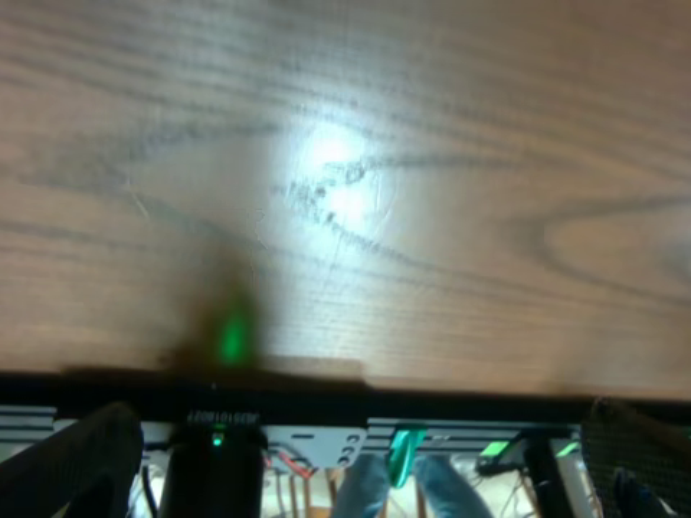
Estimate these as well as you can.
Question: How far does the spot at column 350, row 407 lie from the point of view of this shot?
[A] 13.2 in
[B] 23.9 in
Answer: A

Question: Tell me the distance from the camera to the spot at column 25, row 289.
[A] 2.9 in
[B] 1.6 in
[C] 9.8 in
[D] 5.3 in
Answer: C

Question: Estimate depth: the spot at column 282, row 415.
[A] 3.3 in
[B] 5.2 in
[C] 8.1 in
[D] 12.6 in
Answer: D

